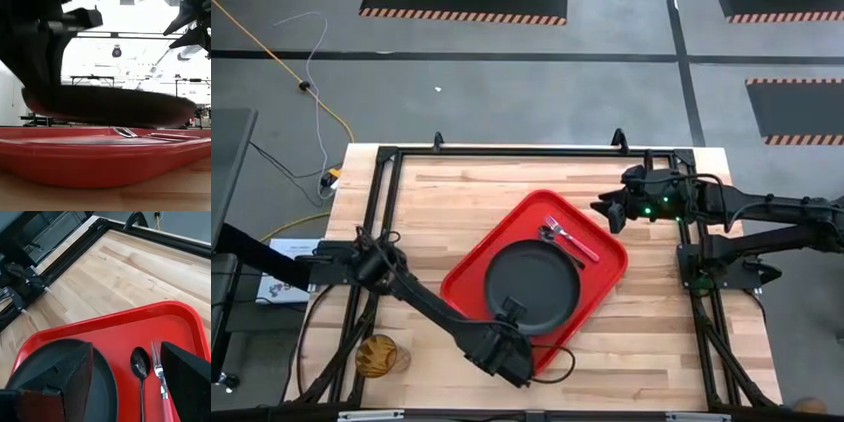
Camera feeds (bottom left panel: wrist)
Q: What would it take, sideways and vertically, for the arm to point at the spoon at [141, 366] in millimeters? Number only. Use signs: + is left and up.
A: (-44, -148)
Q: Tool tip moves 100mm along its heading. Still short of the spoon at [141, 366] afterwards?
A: yes
